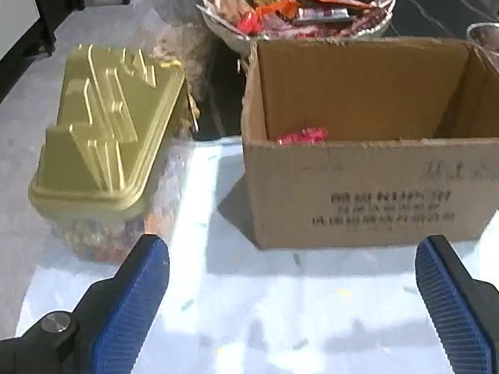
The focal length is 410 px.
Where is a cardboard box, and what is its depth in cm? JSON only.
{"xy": [317, 197], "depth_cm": 33.4}
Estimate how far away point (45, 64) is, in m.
1.507
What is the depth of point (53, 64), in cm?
150.6
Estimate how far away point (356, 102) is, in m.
0.447
